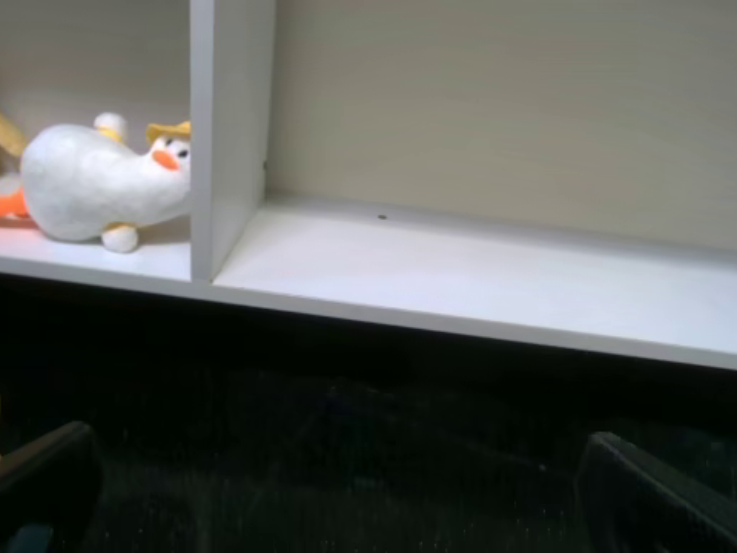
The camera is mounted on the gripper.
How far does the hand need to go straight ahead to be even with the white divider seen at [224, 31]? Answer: about 23.7 cm
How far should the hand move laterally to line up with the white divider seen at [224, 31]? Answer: left: 8.1 cm
